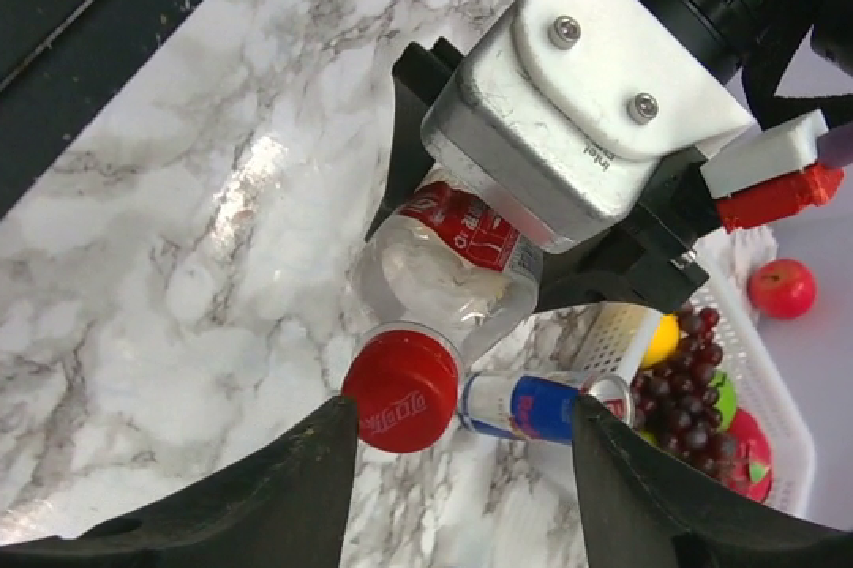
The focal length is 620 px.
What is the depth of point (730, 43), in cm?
18.0
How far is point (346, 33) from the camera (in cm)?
44.1
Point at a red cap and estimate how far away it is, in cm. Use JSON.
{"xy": [400, 382], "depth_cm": 15.5}
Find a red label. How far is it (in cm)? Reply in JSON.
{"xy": [457, 215], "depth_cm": 21.0}
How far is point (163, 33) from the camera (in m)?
0.363
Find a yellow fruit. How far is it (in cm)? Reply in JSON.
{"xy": [667, 346], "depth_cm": 56.8}
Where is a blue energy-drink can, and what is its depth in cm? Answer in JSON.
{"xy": [503, 404], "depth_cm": 44.9}
